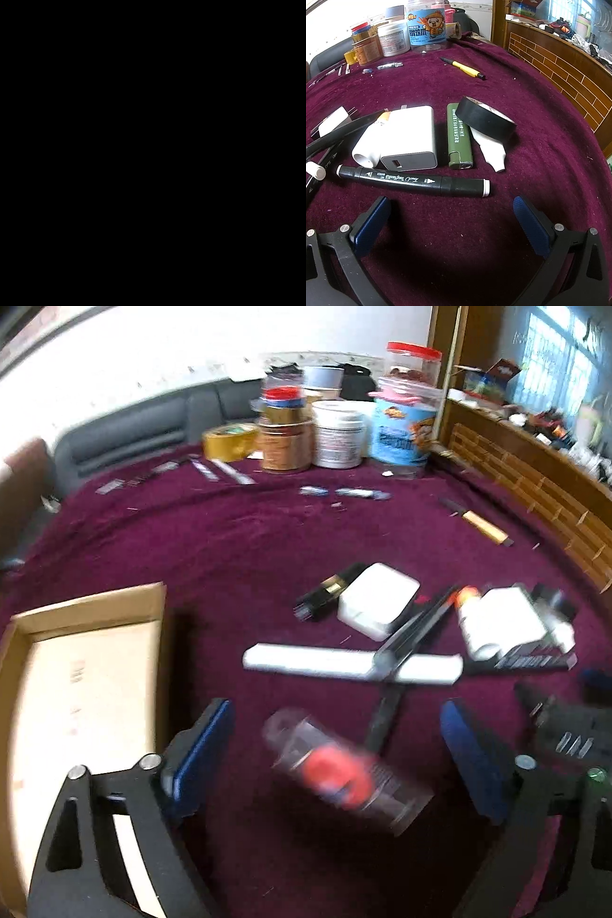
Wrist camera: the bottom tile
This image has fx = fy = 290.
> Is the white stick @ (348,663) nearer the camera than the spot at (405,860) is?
no
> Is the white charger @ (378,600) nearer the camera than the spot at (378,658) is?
no
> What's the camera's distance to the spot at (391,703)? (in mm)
180 mm, roughly.
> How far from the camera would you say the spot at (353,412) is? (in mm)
That's 355 mm.
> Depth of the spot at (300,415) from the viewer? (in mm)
Somewhere near 344 mm.
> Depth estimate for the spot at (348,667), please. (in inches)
Somewhere near 7.7 in.
